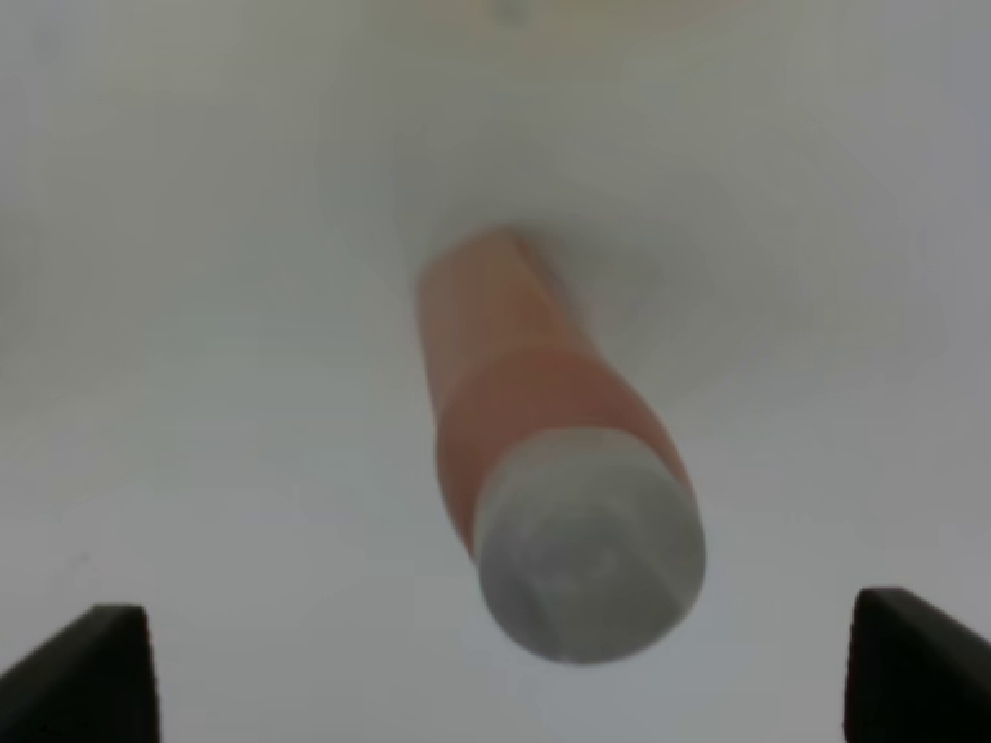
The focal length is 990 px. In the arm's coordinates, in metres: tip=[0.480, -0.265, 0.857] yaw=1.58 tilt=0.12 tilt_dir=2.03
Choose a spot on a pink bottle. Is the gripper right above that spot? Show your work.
Pink bottle: pixel (558, 475)
Where the gripper would land: (403, 333)
Offset right in the picture ≈ 0.013 m
Offset up in the picture ≈ 0.012 m, ignoring height (the point only appears below the landing spot because of the viewpoint)
Picture right, in the arm's axes = (cos(yaw), sin(yaw)) = (cos(1.58), sin(1.58)) = (-0.009, 1.000)
Picture up, in the arm's axes = (-sin(yaw), cos(yaw)) = (-1.000, -0.009)
Move = offset right × picture right + offset up × picture up = 0.013 × (-0.009, 1.000) + 0.012 × (-1.000, -0.009) = (-0.012, 0.013) m
Target = tip + move = (0.480, -0.265) + (-0.012, 0.013) = (0.468, -0.252) m
Length of the move = √((-0.012)² + 0.013²) = 0.018 m
Lined up (within 0.02 m)? 0.018 < 0.02, so yes
